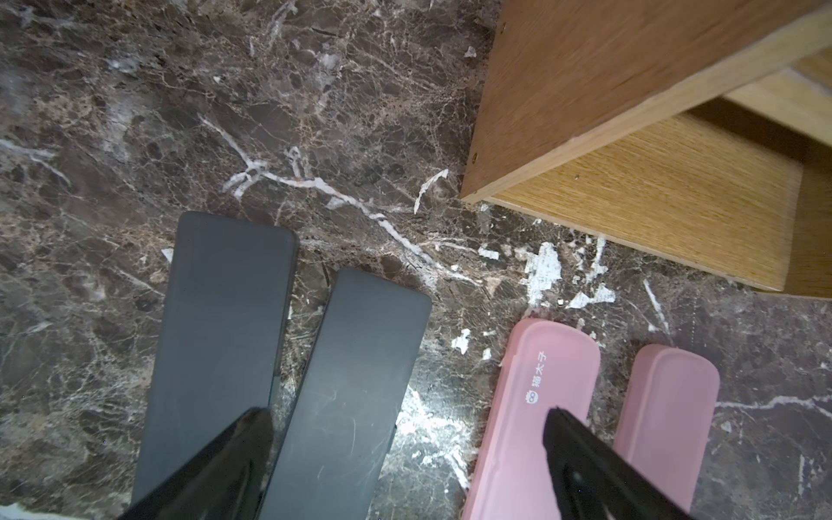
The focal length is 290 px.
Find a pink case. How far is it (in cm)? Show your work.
Location: (674, 380)
Opposite edges: (621, 414), (707, 436)
Size in the image = √((707 − 621)² + (436 − 414)²) = 89 px
True size ≈ 7.4 cm
Distance from the camera = focal length × true size ÷ size in the image = 290 × 7.4 ÷ 89 = 24.1 cm
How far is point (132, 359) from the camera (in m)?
0.192
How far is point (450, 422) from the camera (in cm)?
23.2
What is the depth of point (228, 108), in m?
0.201
